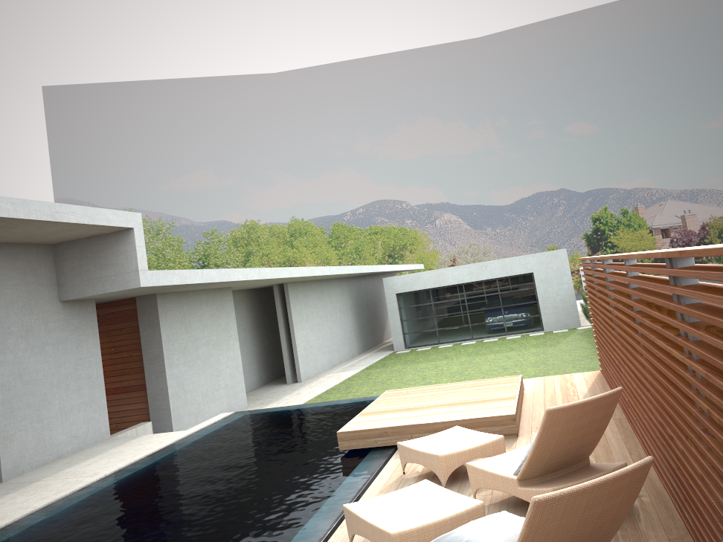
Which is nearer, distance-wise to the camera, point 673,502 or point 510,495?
point 673,502

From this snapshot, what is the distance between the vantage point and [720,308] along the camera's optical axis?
270cm

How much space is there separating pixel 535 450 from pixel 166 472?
5108 mm

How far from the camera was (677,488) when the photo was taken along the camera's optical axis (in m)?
4.42

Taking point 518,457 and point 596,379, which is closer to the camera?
point 518,457

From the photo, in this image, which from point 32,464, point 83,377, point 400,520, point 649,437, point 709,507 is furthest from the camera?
point 83,377

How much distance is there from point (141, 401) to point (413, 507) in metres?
10.1

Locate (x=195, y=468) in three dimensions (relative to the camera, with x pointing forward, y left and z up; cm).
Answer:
(806, 199, -236)

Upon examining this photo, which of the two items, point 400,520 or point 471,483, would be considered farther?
point 471,483

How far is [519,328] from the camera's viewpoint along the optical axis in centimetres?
2409

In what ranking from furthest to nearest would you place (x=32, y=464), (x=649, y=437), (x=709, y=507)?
(x=32, y=464) > (x=649, y=437) > (x=709, y=507)

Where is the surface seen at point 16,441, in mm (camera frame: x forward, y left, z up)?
(9304, 4790, -2357)

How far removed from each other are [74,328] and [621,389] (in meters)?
8.81

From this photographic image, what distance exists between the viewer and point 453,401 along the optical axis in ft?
27.3

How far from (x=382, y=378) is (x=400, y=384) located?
5.45 feet

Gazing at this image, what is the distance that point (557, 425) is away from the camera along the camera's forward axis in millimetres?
4551

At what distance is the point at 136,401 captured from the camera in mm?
13507

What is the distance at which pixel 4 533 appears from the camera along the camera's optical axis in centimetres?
661

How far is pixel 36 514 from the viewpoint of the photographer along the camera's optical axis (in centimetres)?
710

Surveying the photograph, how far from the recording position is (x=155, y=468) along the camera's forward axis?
8387mm

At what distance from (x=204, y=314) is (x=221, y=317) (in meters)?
0.79

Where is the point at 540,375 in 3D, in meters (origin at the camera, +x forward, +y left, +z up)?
(14.43, -3.85, -2.23)

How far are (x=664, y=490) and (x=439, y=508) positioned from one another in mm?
1757
